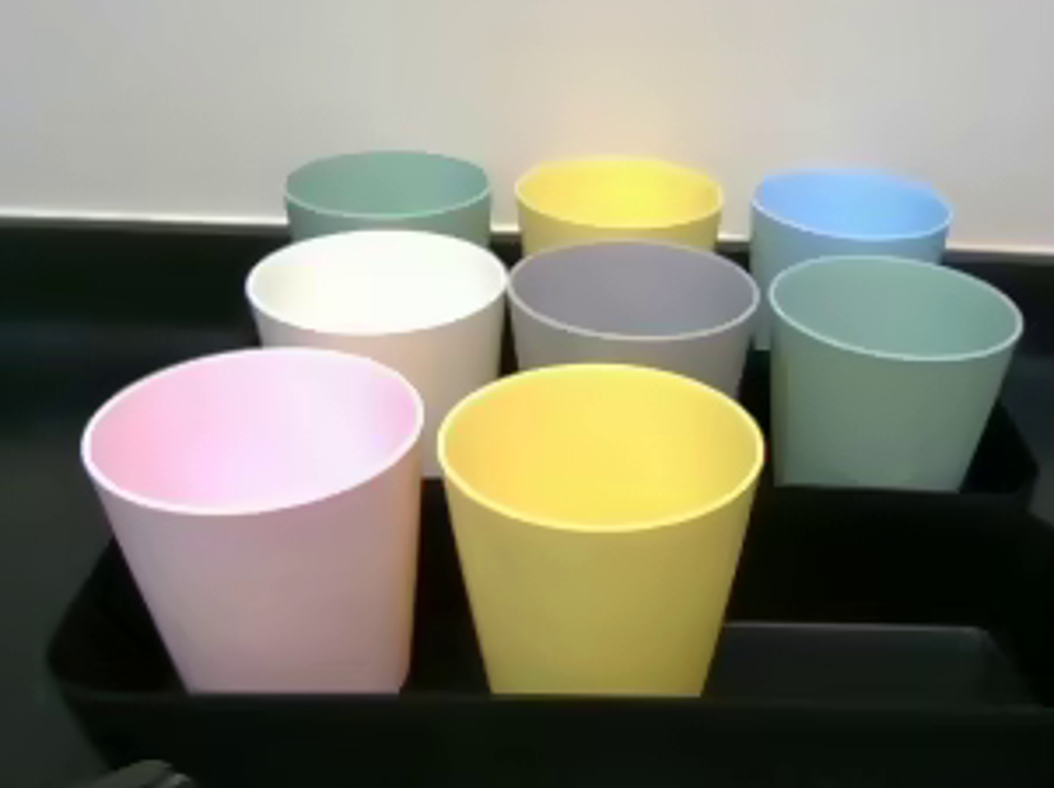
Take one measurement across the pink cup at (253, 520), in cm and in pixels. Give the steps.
True size ≈ 6.8 cm
Endpoints: (106, 520), (418, 520)
Size in the image = 418 - 106 = 312 px
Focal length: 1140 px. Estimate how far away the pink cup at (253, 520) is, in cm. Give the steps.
Depth = focal length · true size / size in the image = 1140 · 6.8 / 312 = 24.8 cm
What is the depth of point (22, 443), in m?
0.42
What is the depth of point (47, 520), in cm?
37.8
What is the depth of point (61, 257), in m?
0.47
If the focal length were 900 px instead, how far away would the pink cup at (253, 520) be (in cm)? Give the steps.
Depth = focal length · true size / size in the image = 900 · 6.8 / 312 = 19.6 cm
